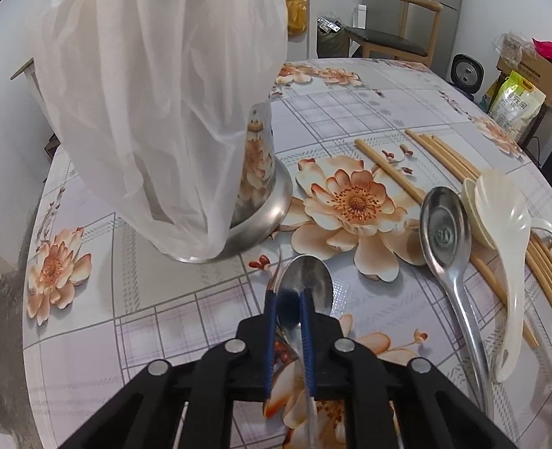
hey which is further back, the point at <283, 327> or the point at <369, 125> the point at <369, 125>
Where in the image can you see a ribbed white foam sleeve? ribbed white foam sleeve not visible
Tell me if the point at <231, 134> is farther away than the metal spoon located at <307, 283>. no
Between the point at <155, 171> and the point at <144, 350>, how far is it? about 4.1 in
